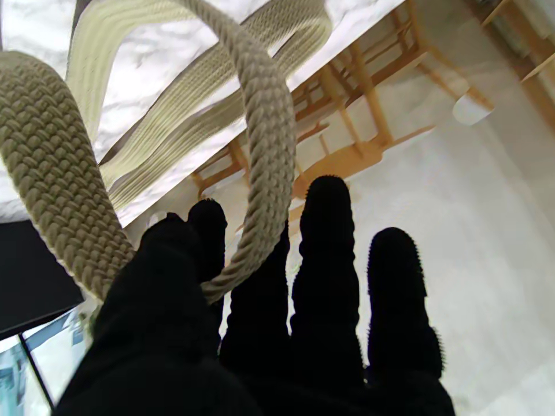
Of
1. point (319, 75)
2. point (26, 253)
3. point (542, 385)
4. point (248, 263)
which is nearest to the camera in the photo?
point (248, 263)

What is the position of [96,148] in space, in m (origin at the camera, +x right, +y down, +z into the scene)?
(-0.213, -0.070, 0.356)

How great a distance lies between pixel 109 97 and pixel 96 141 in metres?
0.076

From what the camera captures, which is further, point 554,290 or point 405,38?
point 405,38

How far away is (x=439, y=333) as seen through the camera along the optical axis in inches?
21.14

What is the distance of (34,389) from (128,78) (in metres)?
2.596

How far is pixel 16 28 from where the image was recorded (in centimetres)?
19.0

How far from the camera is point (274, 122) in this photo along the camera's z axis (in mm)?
94

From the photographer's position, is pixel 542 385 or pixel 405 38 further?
pixel 405 38

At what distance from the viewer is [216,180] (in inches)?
28.36

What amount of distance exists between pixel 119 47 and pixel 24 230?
0.352m

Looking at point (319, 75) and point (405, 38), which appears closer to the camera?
point (405, 38)

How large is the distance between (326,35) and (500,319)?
1.616 feet

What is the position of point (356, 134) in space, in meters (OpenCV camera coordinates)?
(0.146, -0.136, 0.613)

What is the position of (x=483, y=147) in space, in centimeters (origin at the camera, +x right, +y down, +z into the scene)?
(32.9, -9.6, 54.1)

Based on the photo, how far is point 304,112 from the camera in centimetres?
64.9

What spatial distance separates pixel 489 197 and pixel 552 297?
0.168m

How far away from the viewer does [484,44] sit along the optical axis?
0.552 m

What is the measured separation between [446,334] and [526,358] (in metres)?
0.107

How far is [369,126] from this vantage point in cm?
60.6

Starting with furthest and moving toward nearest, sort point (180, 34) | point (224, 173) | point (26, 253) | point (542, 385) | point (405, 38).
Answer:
point (224, 173) > point (405, 38) > point (542, 385) > point (26, 253) > point (180, 34)

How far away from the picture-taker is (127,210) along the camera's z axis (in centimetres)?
60.2

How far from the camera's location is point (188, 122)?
384 mm
